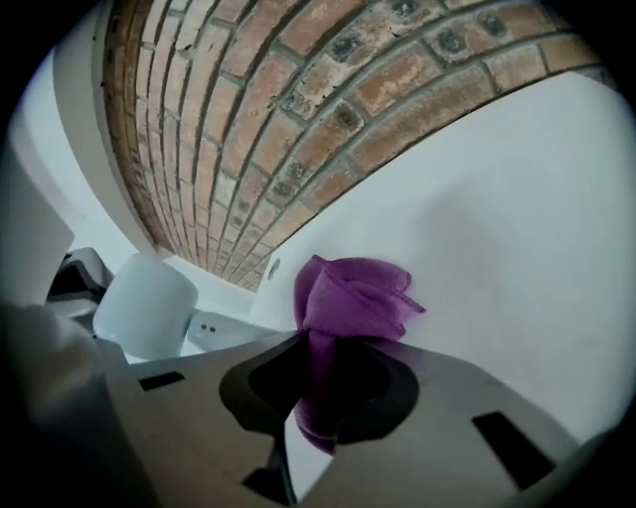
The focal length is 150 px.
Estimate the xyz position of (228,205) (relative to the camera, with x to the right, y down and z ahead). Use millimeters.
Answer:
(-248, -136, 354)

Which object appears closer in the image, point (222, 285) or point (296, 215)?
point (296, 215)

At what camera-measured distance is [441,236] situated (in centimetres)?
10.9

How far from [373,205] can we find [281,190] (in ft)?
0.627

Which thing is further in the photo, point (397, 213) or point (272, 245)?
point (272, 245)

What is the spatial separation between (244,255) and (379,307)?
615 millimetres

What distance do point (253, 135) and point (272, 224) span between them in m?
0.225

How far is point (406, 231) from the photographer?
0.460ft

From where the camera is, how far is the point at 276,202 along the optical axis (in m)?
0.322

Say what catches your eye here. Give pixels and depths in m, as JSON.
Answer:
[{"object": "purple cloth", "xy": [353, 293], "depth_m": 0.097}]

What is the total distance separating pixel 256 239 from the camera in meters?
0.469

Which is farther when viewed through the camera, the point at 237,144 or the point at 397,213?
the point at 237,144

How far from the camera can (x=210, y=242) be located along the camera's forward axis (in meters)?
0.566

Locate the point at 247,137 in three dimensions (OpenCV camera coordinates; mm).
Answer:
(-123, -202, 200)

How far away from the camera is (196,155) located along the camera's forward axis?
9.09 inches

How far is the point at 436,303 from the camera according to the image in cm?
9.4

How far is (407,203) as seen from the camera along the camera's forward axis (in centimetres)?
15.0

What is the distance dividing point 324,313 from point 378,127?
238 millimetres
